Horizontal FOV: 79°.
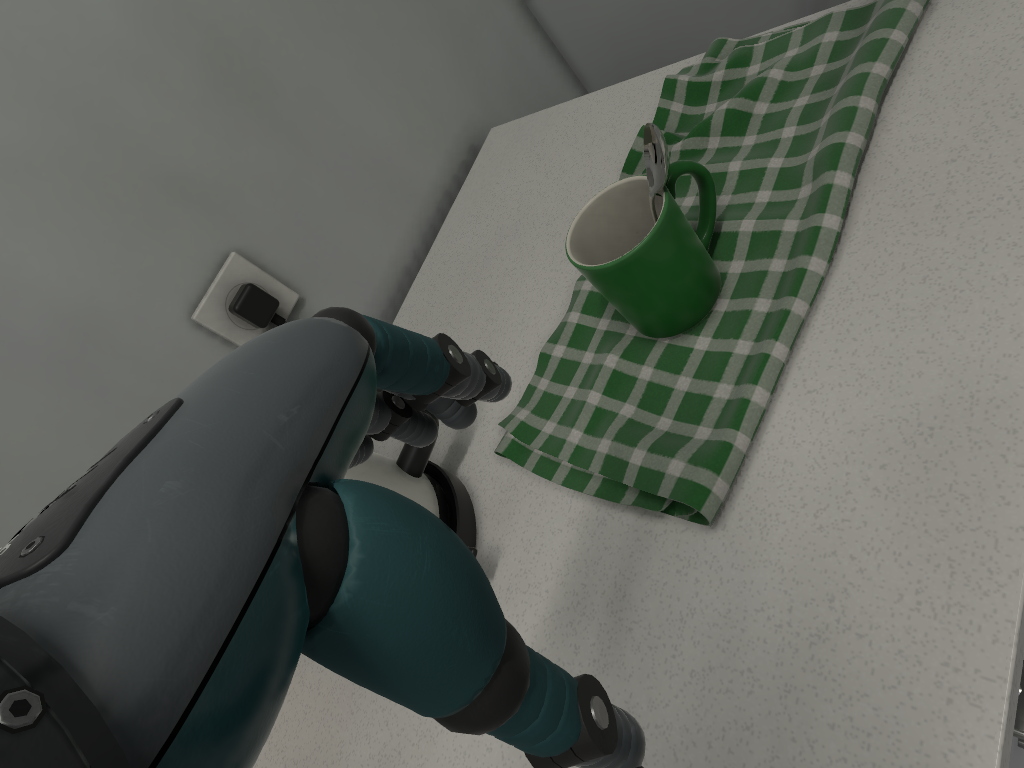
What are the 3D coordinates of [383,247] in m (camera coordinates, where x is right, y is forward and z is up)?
(-0.162, 0.778, 0.172)

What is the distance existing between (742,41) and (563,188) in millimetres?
214

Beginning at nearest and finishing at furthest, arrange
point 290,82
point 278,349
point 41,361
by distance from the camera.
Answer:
point 278,349 → point 41,361 → point 290,82

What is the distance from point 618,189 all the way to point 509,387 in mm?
274

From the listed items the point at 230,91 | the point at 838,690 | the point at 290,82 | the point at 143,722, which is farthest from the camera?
the point at 290,82

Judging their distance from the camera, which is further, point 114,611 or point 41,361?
point 41,361

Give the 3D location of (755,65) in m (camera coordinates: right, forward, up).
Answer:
(0.219, 0.555, 0.286)

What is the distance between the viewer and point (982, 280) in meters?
0.35

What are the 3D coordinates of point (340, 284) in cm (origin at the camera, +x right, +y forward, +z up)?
(-20.5, 74.0, 11.9)

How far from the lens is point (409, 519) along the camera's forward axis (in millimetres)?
102

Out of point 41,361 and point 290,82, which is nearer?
point 41,361

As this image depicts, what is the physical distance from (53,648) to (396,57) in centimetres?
83.8

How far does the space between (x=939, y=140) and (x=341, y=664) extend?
0.48 metres

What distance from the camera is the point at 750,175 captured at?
1.611 ft

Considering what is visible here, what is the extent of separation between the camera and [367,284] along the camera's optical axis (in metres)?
0.77

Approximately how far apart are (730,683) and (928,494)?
141 millimetres

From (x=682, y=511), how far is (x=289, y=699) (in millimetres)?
396

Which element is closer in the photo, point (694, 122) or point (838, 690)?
point (838, 690)

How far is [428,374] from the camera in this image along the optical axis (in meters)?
0.17

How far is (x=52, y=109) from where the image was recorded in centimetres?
54.1

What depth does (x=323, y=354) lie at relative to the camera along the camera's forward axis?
0.12 m

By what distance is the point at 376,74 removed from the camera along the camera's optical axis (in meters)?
0.76

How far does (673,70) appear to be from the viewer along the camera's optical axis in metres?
0.64
